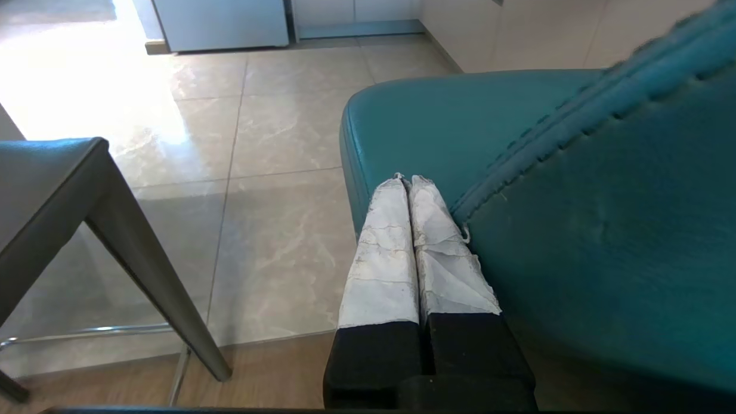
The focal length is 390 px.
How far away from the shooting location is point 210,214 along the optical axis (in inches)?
46.35

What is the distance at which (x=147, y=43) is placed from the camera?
6.697ft

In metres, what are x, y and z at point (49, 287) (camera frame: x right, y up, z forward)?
(-0.799, -0.202, 0.973)

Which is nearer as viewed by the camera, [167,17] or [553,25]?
[553,25]

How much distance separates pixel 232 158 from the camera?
4.555 feet

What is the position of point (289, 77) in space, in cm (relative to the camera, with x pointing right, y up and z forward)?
(-37.7, 62.4, 188.3)

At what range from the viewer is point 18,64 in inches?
78.26

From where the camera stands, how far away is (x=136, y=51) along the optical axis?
6.949ft

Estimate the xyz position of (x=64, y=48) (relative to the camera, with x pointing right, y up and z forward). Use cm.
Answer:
(-165.9, 86.7, 213.7)

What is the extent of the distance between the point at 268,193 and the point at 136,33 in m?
1.542

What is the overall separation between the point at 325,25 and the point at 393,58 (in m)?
0.473

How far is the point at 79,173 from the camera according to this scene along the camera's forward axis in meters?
0.403

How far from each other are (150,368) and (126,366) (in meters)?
0.054

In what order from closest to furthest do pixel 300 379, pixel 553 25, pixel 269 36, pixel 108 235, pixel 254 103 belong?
pixel 108 235
pixel 300 379
pixel 553 25
pixel 254 103
pixel 269 36

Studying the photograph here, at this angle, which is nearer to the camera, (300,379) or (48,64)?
(300,379)

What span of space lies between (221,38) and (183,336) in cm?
185.0

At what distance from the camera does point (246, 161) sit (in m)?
1.377

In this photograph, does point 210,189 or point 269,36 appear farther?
point 269,36

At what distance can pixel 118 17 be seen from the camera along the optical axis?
8.298ft

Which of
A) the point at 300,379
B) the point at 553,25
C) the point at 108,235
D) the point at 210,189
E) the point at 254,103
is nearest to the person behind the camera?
the point at 108,235

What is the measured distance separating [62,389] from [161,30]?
1813 millimetres

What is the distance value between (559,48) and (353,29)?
150.2 cm

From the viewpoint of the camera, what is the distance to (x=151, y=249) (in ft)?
1.774
